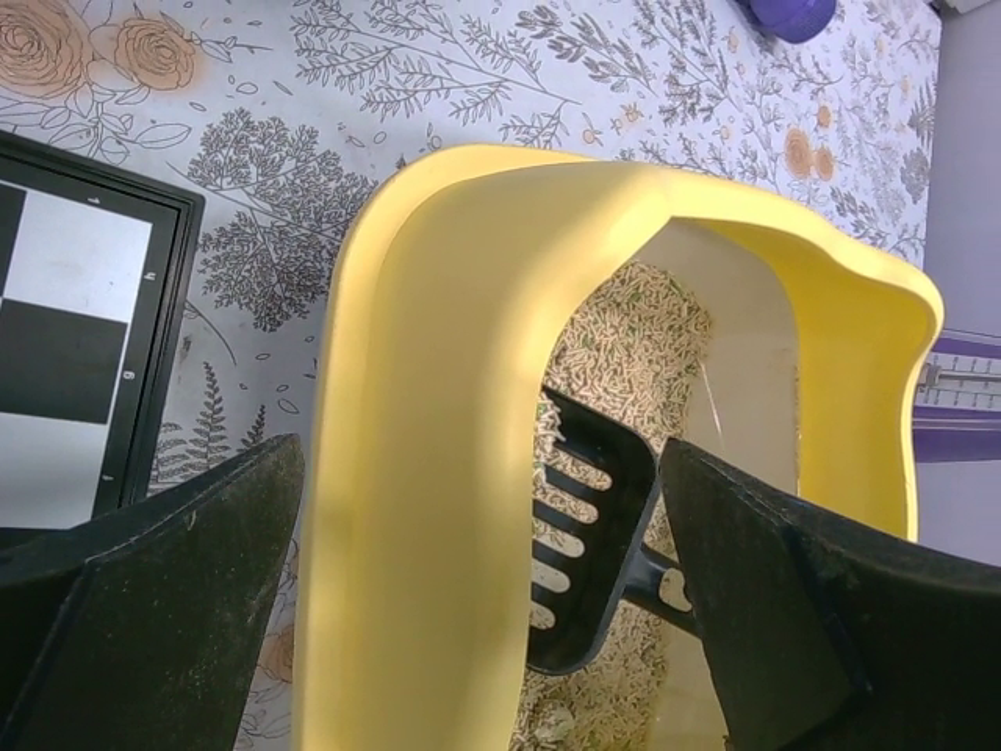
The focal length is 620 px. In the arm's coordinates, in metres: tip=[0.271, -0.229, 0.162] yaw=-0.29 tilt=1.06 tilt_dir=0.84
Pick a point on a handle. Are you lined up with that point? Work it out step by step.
Handle: pixel (648, 567)
Where the gripper would land, going straight down: (468, 453)
Offset right in the picture: about 0.107 m
Offset up in the picture: about -0.051 m
Picture right, in the arm's axes = (cos(yaw), sin(yaw)) = (cos(-0.29), sin(-0.29)) = (0.958, -0.286)
Picture up, in the arm's axes = (-sin(yaw), cos(yaw)) = (0.286, 0.958)
Move = offset right * picture right + offset up * picture up = 0.107 * (0.958, -0.286) + (-0.051) * (0.286, 0.958) = (0.088, -0.079) m
Target = tip + move = (0.271, -0.229) + (0.088, -0.079) = (0.359, -0.308) m
Length of the move = sqrt(0.088^2 + (-0.079)^2) = 0.118 m
Lined up (within 0.02 m)? 0.118 >= 0.02, so no
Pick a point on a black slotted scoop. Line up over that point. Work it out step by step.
Black slotted scoop: pixel (617, 567)
Where the gripper would land, going straight down: (468, 453)
Offset right in the picture: about 0.095 m
Offset up in the picture: about -0.050 m
Picture right, in the arm's axes = (cos(yaw), sin(yaw)) = (cos(-0.29), sin(-0.29)) = (0.958, -0.286)
Picture up, in the arm's axes = (-sin(yaw), cos(yaw)) = (0.286, 0.958)
Move = offset right * picture right + offset up * picture up = 0.095 * (0.958, -0.286) + (-0.050) * (0.286, 0.958) = (0.077, -0.075) m
Target = tip + move = (0.271, -0.229) + (0.077, -0.075) = (0.348, -0.304) m
Length of the move = sqrt(0.077^2 + (-0.075)^2) = 0.107 m
Lined up before the move (within 0.02 m)? 0.107 >= 0.02, so no
